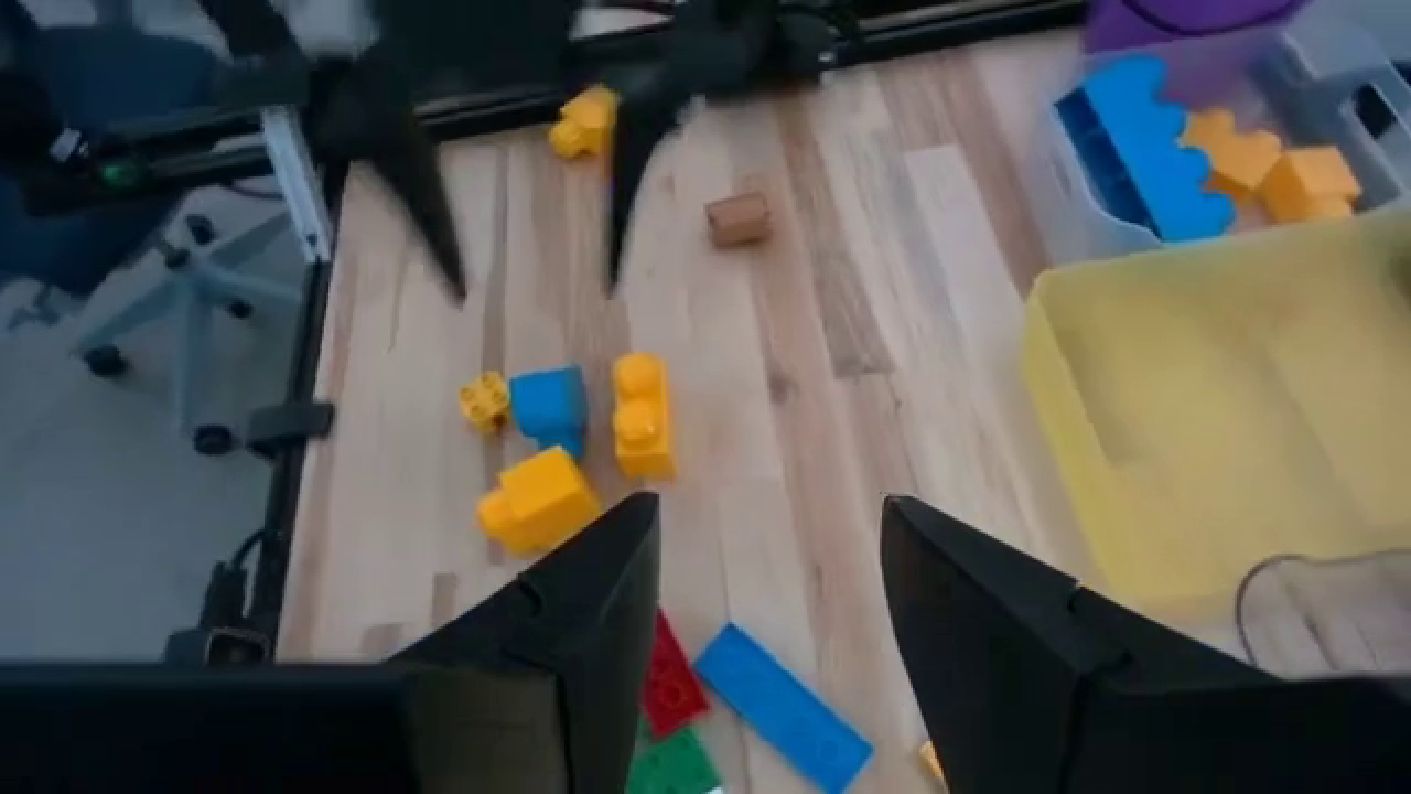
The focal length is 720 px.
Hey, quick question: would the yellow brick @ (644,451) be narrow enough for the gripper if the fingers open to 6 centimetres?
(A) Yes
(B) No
(A)
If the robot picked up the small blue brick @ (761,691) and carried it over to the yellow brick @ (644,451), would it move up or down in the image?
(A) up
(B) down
(A)
